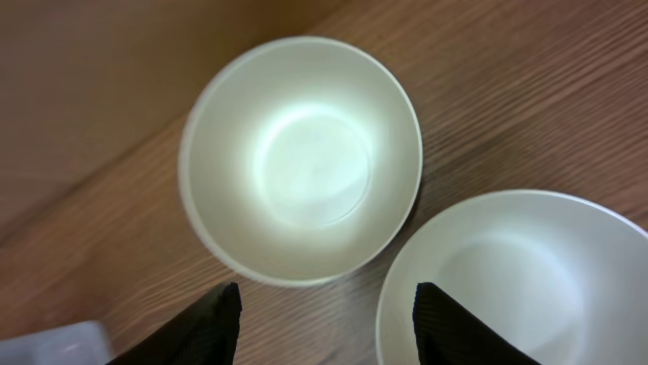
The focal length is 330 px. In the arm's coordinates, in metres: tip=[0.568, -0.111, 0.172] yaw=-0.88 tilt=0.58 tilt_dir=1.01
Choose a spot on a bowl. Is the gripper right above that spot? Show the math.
Bowl: at (300, 166)
Spot straight below the gripper: (358, 258)
Gap right in the picture ~ -0.055 m
Gap up in the picture ~ 0.070 m
Picture right, in the arm's axes = (cos(yaw), sin(yaw)) = (cos(-0.88), sin(-0.88)) = (0.637, -0.771)
Picture up, in the arm's axes = (-sin(yaw), cos(yaw)) = (0.771, 0.637)
Move = gap right * picture right + gap up * picture up = -0.055 * (0.637, -0.771) + 0.070 * (0.771, 0.637) = (0.019, 0.087) m
New position = tip + move = (0.568, -0.111) + (0.019, 0.087) = (0.587, -0.024) m
Length of the move = sqrt(0.019**2 + 0.087**2) = 0.089 m
Lined up (within 0.02 m)? 0.089 >= 0.02, so no
